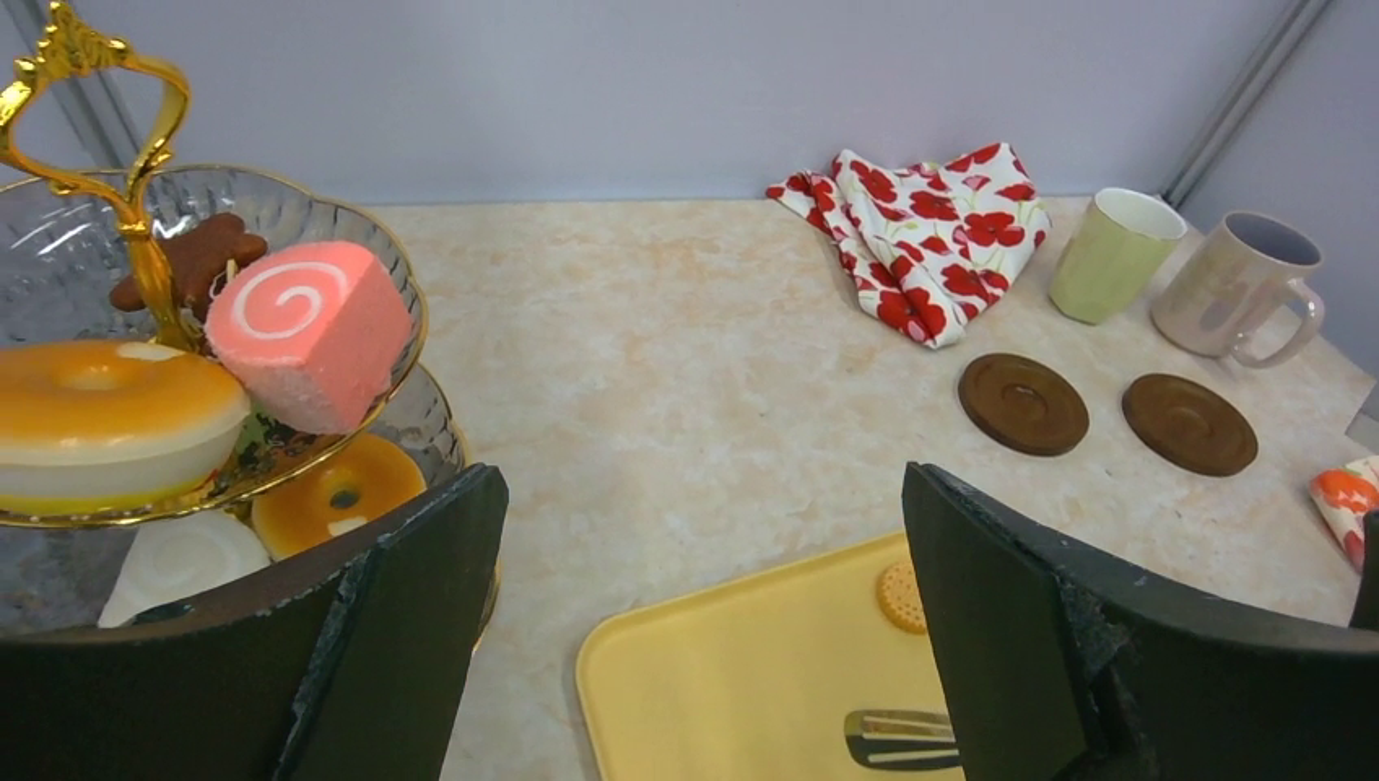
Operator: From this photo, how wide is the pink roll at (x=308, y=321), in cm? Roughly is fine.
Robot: Roughly 6 cm.
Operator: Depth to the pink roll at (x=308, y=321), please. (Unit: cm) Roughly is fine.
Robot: Roughly 21 cm.
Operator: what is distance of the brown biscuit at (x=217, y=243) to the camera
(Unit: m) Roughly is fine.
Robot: Roughly 0.24 m.
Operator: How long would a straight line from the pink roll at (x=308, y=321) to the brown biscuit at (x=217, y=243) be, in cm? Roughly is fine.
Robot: Roughly 7 cm.
